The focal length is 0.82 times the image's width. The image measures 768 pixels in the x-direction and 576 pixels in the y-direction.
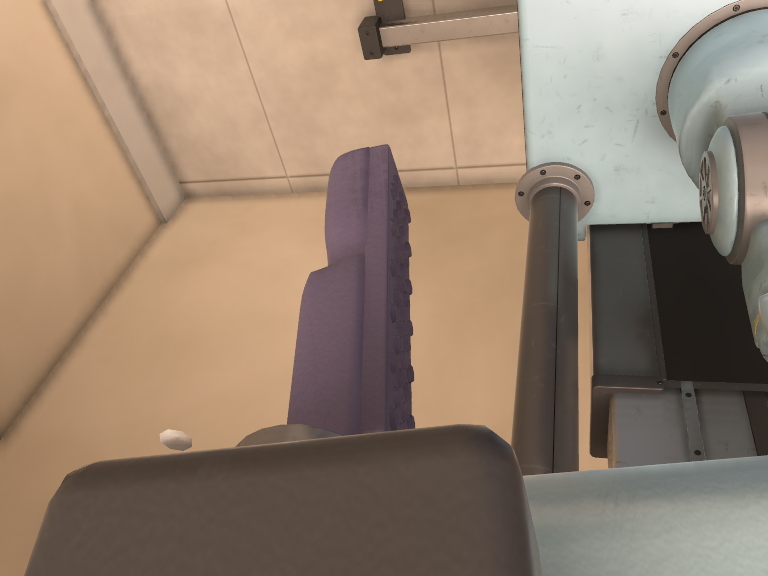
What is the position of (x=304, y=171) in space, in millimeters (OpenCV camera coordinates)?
(-208, -304, 1659)

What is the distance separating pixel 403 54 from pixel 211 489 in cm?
144.4

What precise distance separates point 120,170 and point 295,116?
456mm

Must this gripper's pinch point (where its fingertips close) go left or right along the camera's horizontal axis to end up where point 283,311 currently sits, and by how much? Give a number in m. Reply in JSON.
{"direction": "left", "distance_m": 0.219}

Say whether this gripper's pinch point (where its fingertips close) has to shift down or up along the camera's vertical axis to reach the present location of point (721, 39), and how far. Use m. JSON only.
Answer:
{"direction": "up", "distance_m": 0.197}

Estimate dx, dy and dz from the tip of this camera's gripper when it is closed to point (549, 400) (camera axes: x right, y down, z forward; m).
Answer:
(0.127, 0.110, 0.385)

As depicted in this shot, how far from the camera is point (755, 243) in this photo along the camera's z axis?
1.472 ft

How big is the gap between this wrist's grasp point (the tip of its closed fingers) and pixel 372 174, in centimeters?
1.2

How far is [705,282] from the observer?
2.176ft

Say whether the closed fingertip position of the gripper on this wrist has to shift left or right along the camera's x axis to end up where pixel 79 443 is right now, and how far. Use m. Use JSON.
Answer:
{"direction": "left", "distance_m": 0.577}

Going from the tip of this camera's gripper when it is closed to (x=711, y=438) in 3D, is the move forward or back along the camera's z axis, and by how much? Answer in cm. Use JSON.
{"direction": "forward", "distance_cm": 42.3}

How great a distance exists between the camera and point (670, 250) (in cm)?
70.9

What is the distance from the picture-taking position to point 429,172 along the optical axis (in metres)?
1.579

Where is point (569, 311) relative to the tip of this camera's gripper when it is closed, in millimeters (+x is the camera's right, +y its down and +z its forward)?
(165, 42, 461)

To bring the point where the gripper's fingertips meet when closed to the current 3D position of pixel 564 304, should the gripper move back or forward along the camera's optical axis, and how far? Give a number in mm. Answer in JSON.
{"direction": "forward", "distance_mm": 464}

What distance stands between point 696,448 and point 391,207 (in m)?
0.520

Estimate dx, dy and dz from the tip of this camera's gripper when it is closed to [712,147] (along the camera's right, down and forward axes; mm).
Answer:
(253, -89, 379)

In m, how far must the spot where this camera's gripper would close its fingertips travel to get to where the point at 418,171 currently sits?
1.494

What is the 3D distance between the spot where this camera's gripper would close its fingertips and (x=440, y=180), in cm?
149.9

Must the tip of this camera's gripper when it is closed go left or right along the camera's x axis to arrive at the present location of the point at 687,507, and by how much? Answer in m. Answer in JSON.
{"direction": "right", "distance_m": 0.021}
